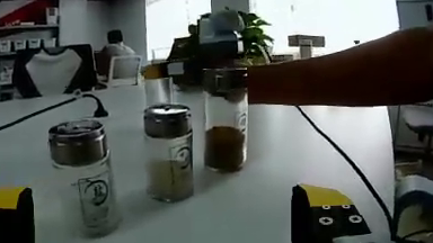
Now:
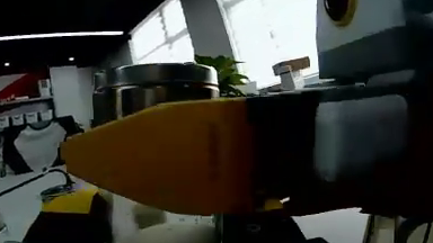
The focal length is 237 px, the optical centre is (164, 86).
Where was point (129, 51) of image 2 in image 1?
out of view
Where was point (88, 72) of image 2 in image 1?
[97, 5]
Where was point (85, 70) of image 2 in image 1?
[94, 3]
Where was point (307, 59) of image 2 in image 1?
[322, 38]
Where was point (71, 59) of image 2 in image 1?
out of view
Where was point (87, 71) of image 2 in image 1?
[96, 4]
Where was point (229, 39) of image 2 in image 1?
[248, 0]
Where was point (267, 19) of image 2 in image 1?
out of view
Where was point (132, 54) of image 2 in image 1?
out of view
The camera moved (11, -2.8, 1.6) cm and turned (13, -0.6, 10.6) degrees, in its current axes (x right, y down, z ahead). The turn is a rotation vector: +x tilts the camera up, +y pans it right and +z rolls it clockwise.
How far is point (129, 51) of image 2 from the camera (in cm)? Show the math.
Same point in image 1: out of view, so can't triangulate
Depth by eye ≈ 464.4 cm
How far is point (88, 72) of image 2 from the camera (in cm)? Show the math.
Same point in image 1: (97, 5)
Lens distortion: too large to triangulate
Depth by eye ≈ 553.5 cm
